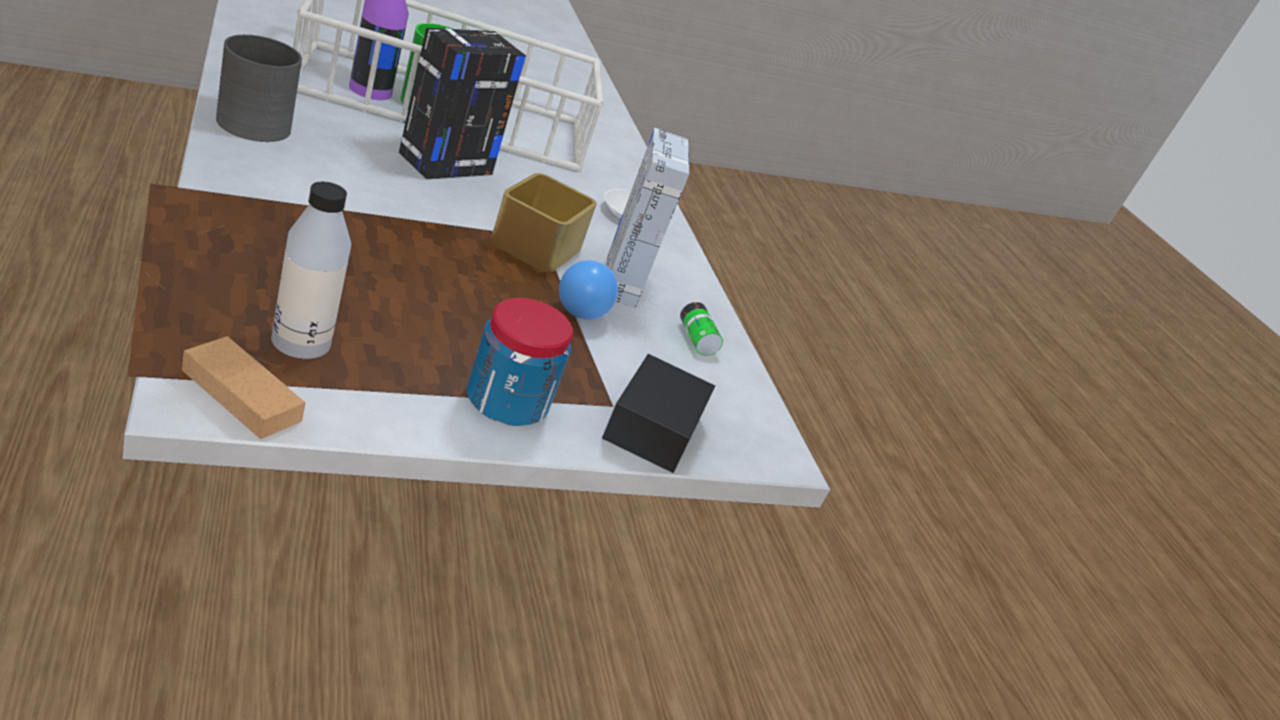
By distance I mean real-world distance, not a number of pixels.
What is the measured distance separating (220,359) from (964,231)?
164.89 inches

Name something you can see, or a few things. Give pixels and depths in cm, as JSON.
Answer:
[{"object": "box", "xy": [460, 102], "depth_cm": 122.3}, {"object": "mug", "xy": [258, 88], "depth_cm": 116.2}]

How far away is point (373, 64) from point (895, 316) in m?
2.628

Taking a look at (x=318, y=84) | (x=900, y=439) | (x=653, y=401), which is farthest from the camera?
(x=900, y=439)

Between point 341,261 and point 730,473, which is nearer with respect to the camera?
point 341,261

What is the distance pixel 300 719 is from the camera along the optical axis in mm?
1645

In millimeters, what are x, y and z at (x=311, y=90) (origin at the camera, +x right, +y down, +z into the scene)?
(-435, -357, 1336)

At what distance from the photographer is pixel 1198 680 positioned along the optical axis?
2513 mm

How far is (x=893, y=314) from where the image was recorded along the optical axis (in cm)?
362.2

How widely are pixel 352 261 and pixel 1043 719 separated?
1885mm

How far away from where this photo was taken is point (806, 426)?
284.5 centimetres

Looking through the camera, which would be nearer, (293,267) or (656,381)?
(293,267)

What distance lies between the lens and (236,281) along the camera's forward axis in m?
0.972

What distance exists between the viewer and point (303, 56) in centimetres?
136.8

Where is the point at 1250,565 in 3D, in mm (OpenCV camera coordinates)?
(1843, 620, 3045)

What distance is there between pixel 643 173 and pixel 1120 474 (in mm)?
2662

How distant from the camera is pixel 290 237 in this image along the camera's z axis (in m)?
0.858

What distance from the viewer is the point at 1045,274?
4.473 m
